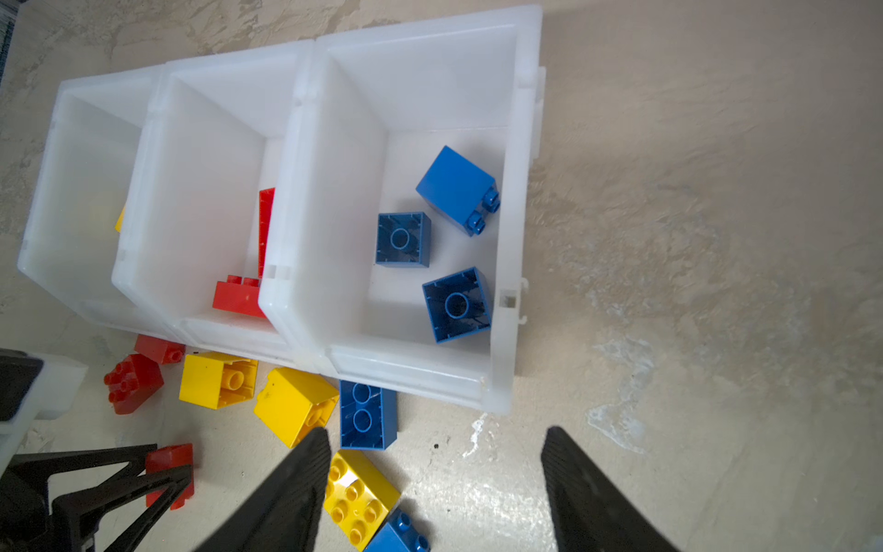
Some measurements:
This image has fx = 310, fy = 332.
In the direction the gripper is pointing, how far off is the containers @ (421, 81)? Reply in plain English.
In the pointing direction, the distance still to close between the jaws and the containers @ (421, 81) is 14.5 cm.
